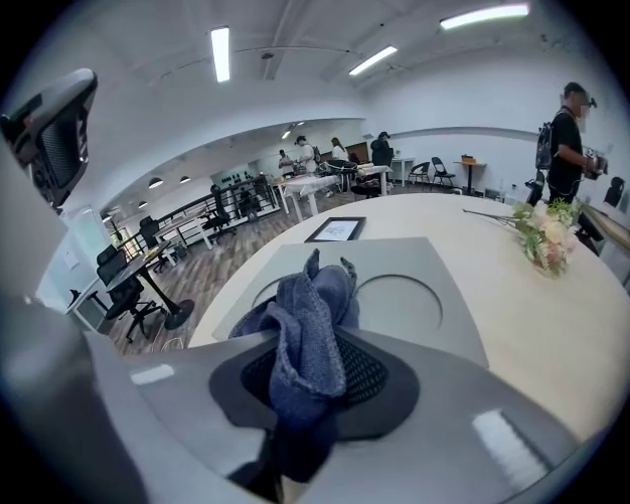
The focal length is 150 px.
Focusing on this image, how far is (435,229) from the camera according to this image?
293mm

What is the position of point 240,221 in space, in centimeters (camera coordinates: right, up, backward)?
(-193.7, 77.6, -363.4)

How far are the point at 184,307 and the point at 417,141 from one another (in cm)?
574.1

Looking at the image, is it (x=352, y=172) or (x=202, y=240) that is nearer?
(x=352, y=172)

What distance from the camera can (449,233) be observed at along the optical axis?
0.875 ft

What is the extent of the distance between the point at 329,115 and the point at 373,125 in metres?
1.49

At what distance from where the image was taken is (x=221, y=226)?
2967 millimetres

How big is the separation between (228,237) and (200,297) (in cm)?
177.5

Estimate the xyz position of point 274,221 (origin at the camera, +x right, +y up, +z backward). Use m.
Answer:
(-0.887, 0.656, -3.188)

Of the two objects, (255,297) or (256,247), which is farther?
(256,247)

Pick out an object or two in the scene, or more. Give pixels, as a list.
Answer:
- blue cloth (306,335)

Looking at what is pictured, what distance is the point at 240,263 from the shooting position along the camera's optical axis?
76.73 inches

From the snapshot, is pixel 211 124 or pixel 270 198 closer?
pixel 211 124

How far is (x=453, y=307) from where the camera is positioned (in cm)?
10.6

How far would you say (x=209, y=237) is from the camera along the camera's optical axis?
310.1 centimetres

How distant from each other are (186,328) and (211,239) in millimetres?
2418

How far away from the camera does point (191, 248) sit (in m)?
2.96

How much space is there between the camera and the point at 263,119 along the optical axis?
2.79m
